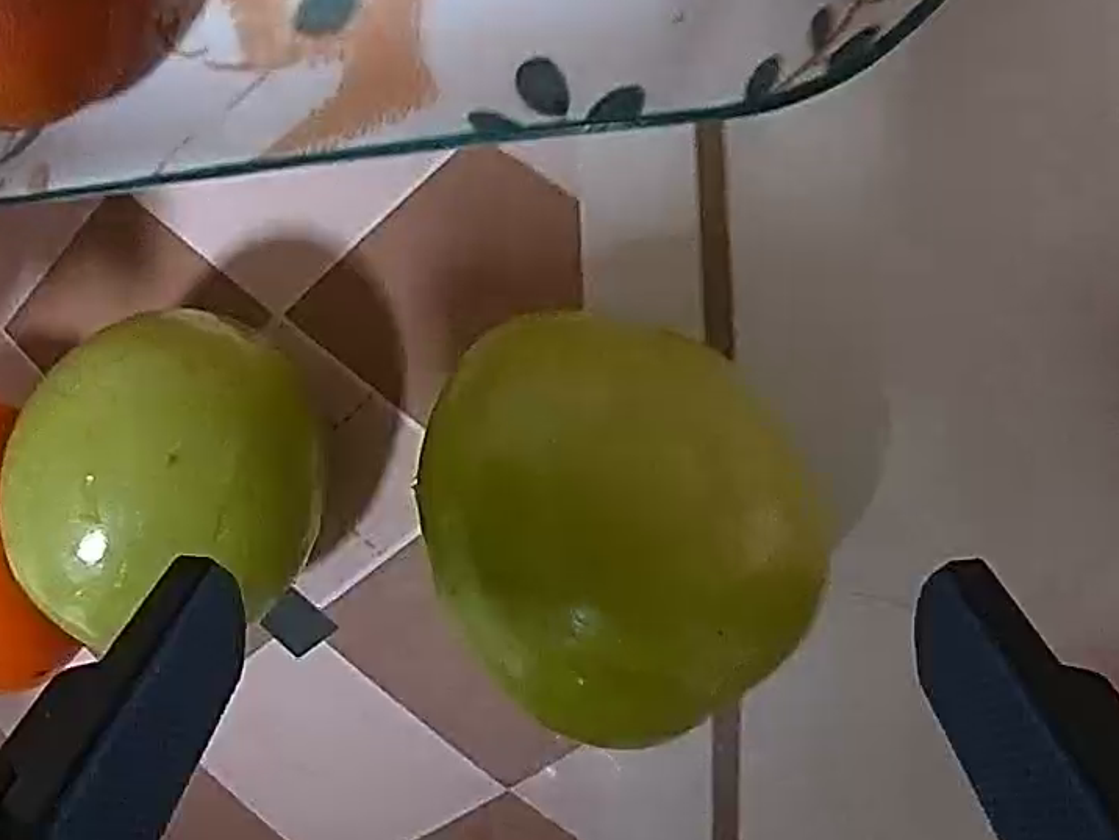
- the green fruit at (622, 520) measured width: 4.8 cm
